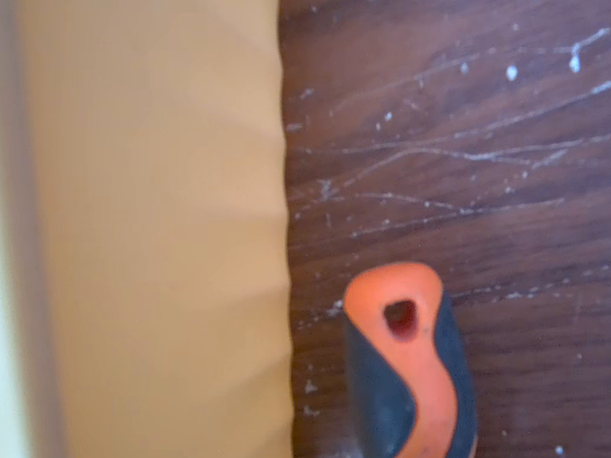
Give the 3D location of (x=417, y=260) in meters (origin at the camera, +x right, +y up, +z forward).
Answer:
(0.027, -0.007, 0.091)

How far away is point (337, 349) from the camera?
0.102 m

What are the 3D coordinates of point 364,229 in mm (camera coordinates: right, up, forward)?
(15, 0, 98)

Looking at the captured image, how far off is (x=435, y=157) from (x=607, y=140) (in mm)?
36

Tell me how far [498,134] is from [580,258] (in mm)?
31

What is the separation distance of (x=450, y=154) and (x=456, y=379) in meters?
0.047

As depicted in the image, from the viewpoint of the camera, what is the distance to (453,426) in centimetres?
6.5

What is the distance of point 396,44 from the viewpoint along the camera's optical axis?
95mm

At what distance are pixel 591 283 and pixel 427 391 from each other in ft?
0.138

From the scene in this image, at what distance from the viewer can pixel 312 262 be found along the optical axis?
106mm

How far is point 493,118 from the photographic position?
0.083 metres

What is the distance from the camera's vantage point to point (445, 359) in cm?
6.8

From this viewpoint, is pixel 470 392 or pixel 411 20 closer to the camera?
pixel 470 392

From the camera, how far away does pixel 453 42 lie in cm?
8.8

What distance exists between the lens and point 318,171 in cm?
10.5

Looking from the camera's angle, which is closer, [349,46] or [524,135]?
[524,135]

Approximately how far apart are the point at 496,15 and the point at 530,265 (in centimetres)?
5.1

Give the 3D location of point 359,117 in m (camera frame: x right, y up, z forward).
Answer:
(0.014, 0.024, 0.099)

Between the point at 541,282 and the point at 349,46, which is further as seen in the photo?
the point at 349,46

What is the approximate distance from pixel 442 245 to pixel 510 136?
0.026 meters

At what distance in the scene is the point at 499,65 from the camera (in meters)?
0.083
